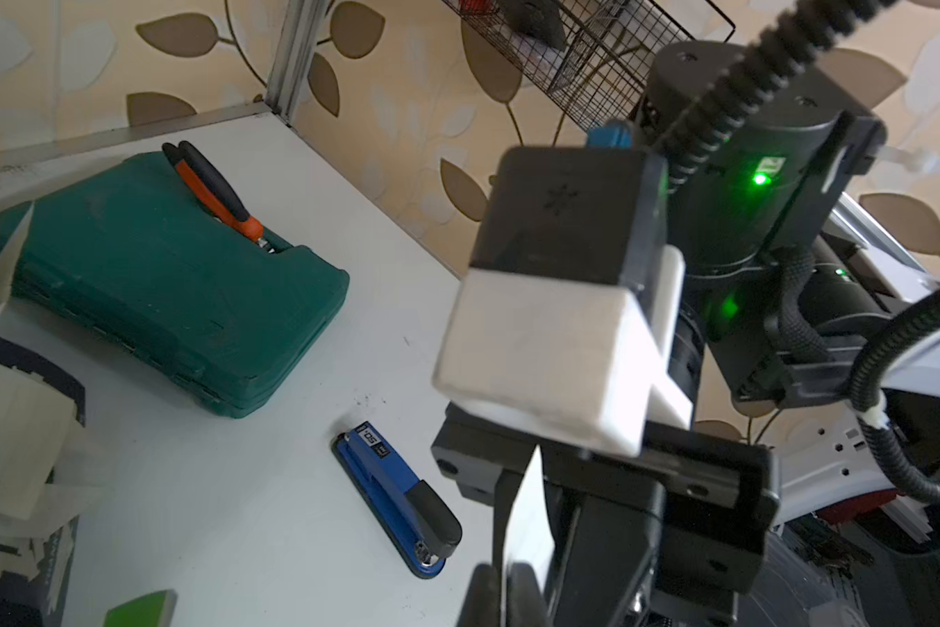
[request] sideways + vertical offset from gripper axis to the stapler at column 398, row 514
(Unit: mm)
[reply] Left 102 mm / down 267 mm.
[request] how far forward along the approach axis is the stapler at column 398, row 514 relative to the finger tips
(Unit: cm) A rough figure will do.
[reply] 26 cm.
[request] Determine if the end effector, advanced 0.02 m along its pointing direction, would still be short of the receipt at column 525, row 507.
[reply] No.
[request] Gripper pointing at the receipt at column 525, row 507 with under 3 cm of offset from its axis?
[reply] Yes.
